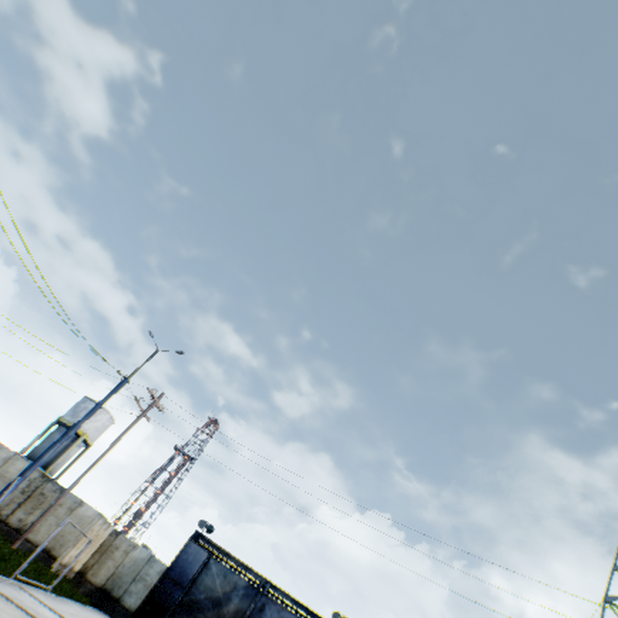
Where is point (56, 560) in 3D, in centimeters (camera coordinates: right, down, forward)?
(-1314, 1337, 2386)

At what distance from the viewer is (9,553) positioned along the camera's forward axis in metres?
18.5

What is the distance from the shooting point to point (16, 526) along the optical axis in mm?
24626

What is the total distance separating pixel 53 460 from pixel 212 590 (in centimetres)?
2547

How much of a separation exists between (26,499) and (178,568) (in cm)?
942

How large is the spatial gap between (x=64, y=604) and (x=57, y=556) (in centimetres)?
810

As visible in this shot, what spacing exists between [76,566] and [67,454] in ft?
69.1

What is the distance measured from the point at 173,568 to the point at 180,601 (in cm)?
187

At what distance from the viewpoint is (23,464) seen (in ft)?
87.3

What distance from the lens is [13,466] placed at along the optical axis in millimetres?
26499

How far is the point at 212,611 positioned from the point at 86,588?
7320mm

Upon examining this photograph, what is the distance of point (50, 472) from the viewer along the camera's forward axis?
4397 cm

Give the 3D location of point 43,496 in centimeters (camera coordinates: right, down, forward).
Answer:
(-1465, 1065, 2572)

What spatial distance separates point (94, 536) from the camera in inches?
1021

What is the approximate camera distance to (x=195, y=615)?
84.5 feet

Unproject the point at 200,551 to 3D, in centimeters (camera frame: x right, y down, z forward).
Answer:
(-669, 1537, 2780)

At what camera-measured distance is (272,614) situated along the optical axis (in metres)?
26.2

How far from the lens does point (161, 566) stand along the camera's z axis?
2706cm
